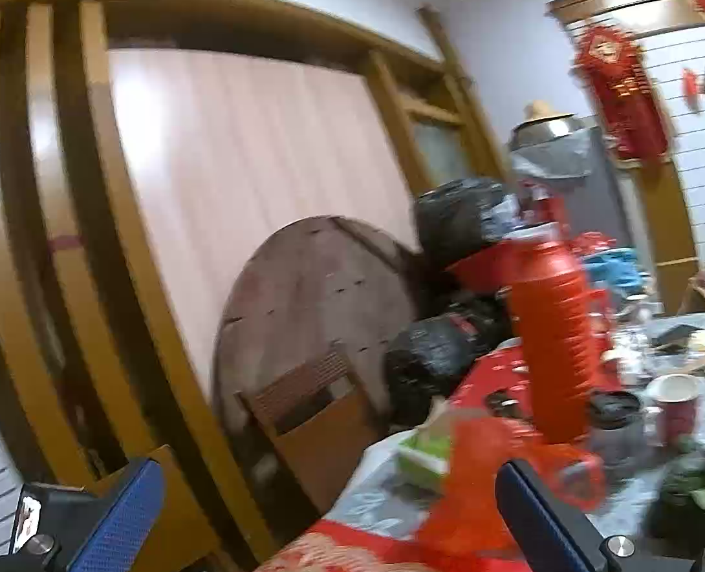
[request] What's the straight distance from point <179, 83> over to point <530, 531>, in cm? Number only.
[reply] 143.6
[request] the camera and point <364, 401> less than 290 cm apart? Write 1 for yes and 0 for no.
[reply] 1
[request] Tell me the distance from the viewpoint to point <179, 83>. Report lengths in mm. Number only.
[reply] 1128
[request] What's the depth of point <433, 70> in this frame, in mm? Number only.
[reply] 2404
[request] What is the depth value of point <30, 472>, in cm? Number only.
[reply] 60.2
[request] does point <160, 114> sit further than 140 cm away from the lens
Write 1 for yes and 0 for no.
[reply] 0
